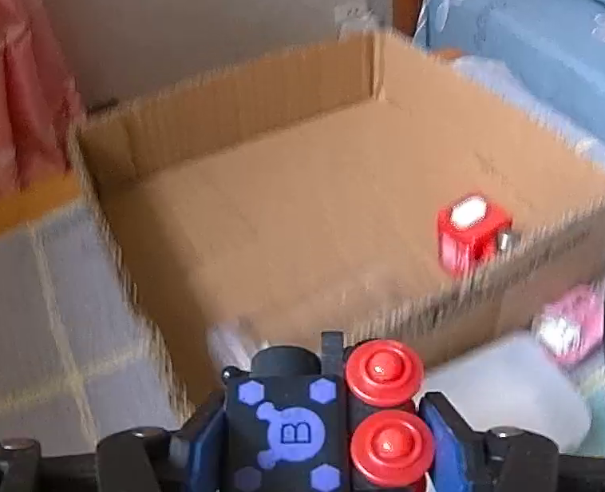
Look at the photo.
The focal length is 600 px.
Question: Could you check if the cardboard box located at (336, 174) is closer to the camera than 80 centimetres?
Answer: yes

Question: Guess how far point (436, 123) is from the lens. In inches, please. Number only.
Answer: 16.7

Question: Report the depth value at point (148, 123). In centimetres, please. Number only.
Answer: 39.3

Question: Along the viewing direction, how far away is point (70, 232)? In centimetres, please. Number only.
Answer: 39.7

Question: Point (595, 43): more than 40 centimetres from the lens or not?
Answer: yes

